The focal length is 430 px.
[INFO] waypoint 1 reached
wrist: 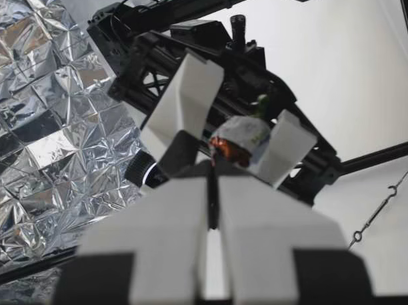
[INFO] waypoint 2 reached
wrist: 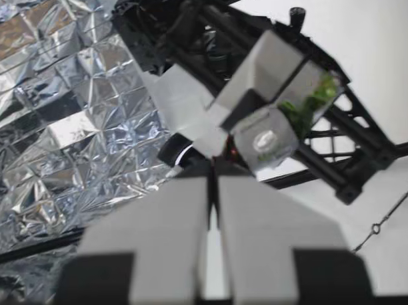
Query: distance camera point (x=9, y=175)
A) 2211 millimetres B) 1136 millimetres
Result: B
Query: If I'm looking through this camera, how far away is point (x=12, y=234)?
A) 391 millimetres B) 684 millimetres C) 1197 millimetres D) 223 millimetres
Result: C
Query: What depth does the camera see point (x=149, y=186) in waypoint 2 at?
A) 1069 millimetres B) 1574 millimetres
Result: A
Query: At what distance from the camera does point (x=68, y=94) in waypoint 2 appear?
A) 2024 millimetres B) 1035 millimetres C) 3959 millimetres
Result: B
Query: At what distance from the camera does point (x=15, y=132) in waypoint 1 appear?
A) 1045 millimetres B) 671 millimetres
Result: A
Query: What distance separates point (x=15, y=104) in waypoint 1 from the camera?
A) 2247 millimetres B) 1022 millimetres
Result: B
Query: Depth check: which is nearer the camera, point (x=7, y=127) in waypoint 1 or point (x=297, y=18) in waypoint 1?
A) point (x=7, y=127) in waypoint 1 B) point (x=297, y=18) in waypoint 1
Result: B
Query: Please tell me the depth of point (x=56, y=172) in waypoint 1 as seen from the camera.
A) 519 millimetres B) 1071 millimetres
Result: B
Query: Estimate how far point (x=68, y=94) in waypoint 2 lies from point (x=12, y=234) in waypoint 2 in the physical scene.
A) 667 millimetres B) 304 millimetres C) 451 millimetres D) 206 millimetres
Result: C
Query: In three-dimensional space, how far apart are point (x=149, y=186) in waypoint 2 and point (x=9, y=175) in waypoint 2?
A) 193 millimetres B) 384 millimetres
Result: B
